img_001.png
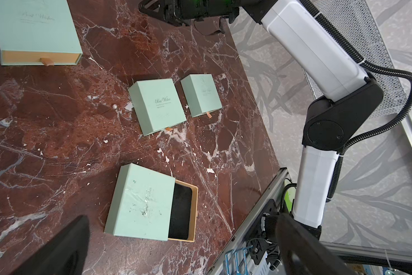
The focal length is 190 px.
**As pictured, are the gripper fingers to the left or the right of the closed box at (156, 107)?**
right

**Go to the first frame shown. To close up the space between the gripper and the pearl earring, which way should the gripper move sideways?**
left

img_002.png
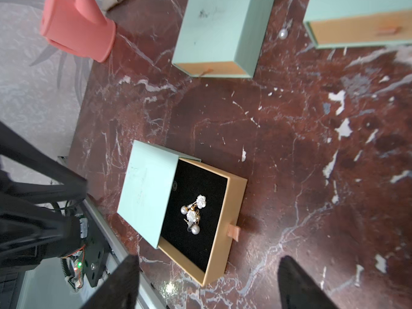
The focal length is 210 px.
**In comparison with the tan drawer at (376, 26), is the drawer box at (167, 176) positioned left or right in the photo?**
left

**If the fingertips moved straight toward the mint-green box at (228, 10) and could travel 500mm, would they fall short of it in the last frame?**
no

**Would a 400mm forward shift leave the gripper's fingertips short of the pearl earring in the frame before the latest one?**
no

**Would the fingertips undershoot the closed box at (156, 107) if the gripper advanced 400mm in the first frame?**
no

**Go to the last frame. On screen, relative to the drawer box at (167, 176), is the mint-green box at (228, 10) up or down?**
up

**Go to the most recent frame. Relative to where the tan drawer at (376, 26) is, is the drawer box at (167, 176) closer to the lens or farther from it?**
farther

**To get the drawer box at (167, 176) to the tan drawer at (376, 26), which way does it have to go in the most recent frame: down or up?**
up

